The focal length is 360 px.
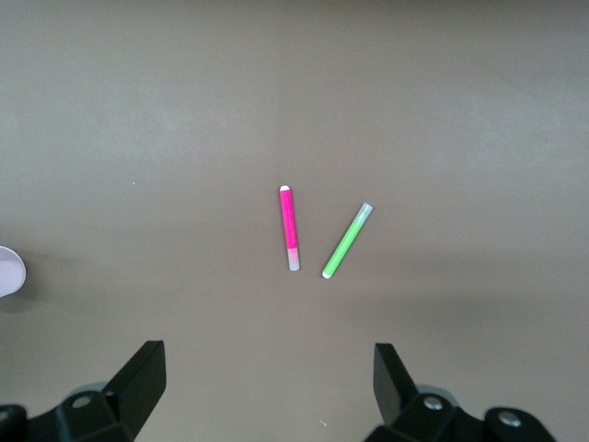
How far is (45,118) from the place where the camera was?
54.7 centimetres

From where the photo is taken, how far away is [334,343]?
0.585 meters

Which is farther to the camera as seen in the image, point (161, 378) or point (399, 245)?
point (399, 245)

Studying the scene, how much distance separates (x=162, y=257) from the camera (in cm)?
57.2

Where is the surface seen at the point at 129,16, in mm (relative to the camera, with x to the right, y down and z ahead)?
(-250, -307, 525)

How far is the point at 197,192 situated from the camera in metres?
0.557

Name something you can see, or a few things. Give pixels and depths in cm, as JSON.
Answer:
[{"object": "lime green pen", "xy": [348, 241], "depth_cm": 55.5}]

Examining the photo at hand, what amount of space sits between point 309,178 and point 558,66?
402 mm

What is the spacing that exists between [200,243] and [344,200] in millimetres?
239

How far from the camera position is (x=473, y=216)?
553 mm

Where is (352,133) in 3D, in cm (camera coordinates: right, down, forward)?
(8.4, -13.6, 54.1)

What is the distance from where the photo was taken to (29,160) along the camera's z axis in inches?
21.90

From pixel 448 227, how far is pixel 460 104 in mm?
188

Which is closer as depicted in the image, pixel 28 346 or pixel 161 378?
pixel 161 378

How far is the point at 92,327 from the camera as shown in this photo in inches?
23.23

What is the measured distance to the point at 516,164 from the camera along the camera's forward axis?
542 mm

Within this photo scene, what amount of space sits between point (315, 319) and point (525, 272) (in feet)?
1.128

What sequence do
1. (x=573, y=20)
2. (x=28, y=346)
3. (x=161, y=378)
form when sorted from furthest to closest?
(x=28, y=346)
(x=573, y=20)
(x=161, y=378)
